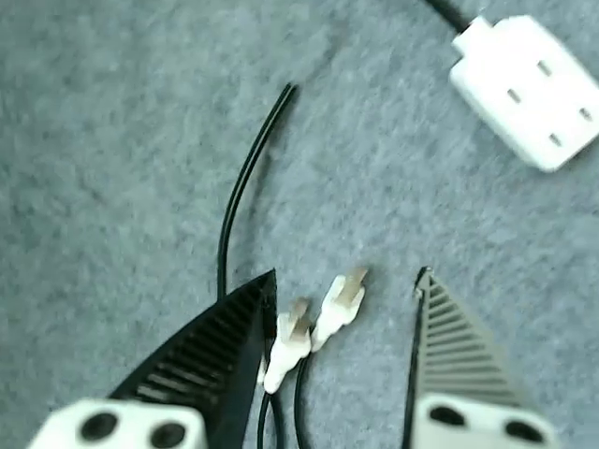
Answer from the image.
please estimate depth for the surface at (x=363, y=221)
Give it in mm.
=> 180
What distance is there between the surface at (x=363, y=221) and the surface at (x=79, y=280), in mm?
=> 138
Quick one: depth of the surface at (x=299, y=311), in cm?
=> 20.2
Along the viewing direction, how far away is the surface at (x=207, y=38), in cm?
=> 15.5
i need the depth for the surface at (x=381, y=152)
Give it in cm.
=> 16.7
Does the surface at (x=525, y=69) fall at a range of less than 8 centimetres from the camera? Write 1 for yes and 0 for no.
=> 0
